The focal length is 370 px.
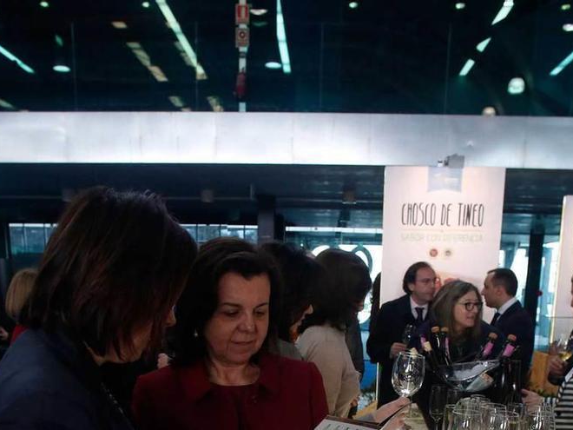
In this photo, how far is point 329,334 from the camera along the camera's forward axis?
1759 mm

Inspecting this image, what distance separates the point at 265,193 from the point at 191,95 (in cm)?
217

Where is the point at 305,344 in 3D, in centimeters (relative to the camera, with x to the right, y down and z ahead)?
(9, 60, 173)

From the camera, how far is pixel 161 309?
0.70 m

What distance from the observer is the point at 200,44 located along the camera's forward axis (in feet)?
16.3

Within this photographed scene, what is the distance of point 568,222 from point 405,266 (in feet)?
5.91

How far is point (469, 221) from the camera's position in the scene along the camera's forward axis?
312cm

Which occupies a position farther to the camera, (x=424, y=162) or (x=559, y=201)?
(x=559, y=201)

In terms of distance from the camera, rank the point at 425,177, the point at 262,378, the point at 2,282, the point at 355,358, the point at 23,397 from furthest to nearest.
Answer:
1. the point at 2,282
2. the point at 425,177
3. the point at 355,358
4. the point at 262,378
5. the point at 23,397

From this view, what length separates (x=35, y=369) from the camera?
0.58 meters

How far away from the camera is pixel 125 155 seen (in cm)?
389

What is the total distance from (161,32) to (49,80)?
1.55 metres

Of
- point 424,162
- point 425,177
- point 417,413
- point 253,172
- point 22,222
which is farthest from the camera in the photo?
point 22,222

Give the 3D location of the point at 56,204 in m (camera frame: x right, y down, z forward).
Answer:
(-4.99, -0.23, 8.32)

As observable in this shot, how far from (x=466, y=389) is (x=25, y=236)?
11.1 meters

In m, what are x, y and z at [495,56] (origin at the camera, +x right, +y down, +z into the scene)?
(2.77, -2.09, 4.85)

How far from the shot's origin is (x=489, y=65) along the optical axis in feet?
15.7

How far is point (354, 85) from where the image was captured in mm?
4612

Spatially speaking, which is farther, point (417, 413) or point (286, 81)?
point (286, 81)

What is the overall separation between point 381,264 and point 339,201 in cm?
366

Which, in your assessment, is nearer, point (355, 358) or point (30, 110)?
point (355, 358)

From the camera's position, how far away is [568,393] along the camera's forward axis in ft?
5.93

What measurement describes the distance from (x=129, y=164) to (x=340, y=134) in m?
2.23
